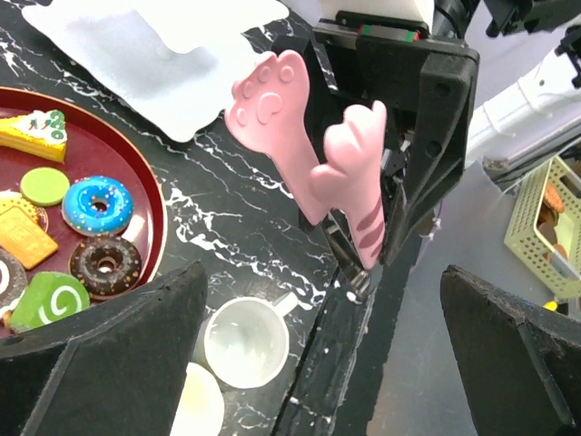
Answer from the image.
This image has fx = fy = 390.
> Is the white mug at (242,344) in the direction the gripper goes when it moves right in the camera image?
no
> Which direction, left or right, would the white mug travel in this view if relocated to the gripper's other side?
right
